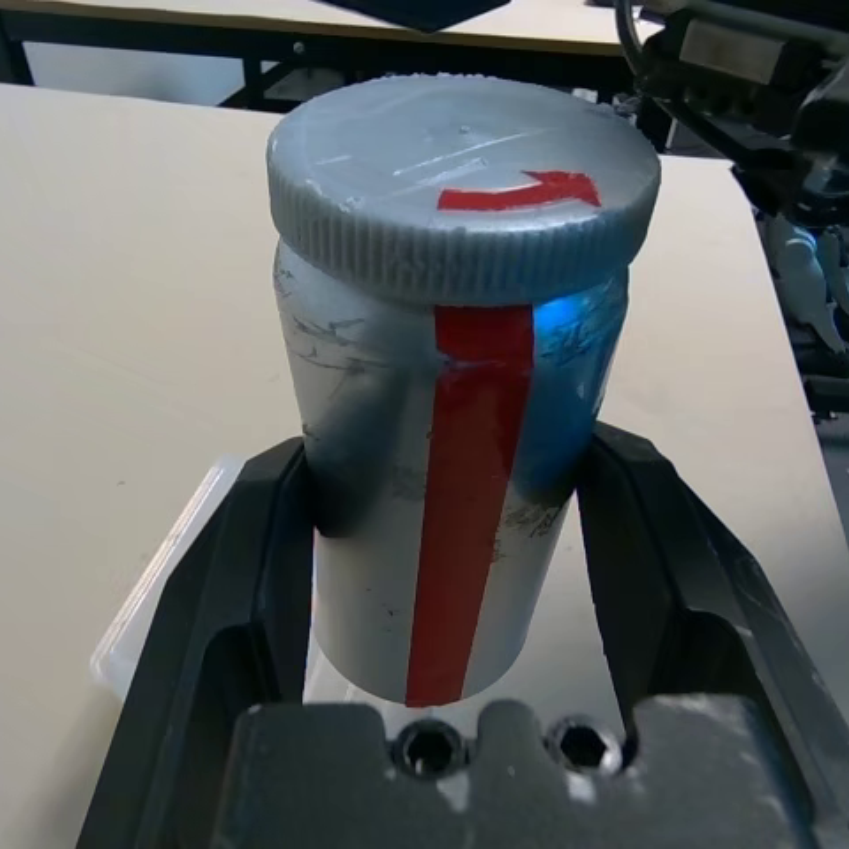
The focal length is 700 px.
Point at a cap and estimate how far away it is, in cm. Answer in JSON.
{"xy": [430, 190], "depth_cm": 8.0}
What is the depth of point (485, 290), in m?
0.08
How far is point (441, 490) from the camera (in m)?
0.10
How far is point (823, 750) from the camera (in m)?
0.06
